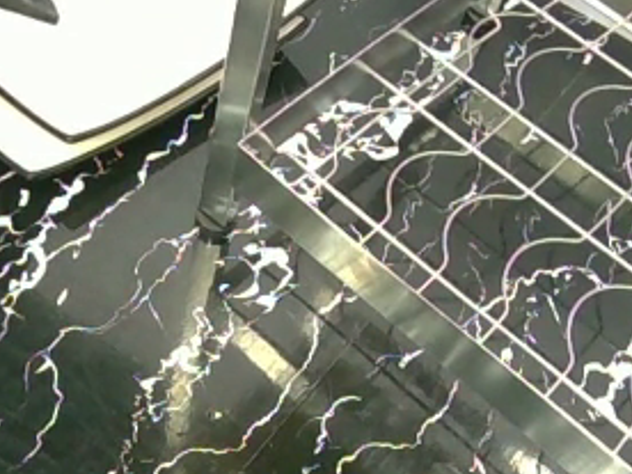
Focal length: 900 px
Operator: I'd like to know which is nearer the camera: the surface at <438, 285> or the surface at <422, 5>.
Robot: I'd say the surface at <438, 285>.
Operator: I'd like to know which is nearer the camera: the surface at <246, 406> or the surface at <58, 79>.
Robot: I'd say the surface at <246, 406>.
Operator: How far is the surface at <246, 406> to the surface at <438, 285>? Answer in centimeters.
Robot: Just about 13.6 cm.
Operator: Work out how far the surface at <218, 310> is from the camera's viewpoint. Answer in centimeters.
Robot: Its depth is about 47.3 cm.
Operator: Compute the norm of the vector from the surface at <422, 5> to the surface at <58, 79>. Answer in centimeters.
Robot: Estimated: 26.2 cm.
